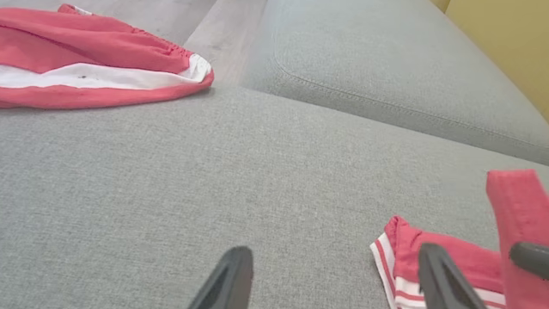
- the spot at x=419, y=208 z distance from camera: 32.3 centimeters
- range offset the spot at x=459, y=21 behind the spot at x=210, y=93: 97.2 centimeters
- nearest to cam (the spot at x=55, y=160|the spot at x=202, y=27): The spot at x=55, y=160
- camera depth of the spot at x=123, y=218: 26.2 centimeters
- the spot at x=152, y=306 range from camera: 21.4 centimeters
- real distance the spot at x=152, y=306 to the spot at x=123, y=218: 6.8 centimeters
